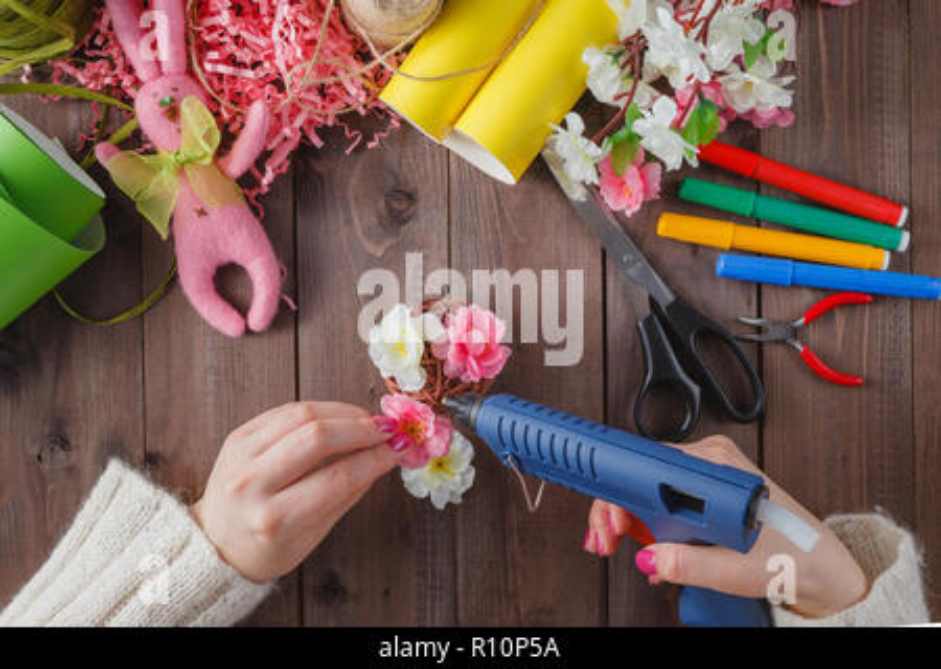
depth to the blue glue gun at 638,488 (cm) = 62.8
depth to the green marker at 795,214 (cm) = 73.8
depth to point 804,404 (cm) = 74.9
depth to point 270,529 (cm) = 67.5
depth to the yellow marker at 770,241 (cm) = 73.7
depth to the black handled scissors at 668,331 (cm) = 73.4
